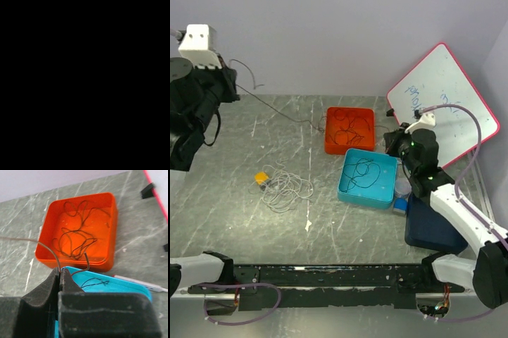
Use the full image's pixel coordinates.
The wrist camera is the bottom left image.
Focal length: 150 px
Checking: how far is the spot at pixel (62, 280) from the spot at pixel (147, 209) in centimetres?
35.0
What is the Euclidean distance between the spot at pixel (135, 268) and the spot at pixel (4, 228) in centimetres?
48.6
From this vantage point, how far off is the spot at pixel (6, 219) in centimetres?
57.2
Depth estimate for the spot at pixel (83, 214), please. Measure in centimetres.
44.1
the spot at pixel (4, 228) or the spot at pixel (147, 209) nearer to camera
spot at pixel (147, 209)
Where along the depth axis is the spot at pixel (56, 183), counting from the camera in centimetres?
52.0
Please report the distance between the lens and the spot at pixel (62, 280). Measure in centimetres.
10.6
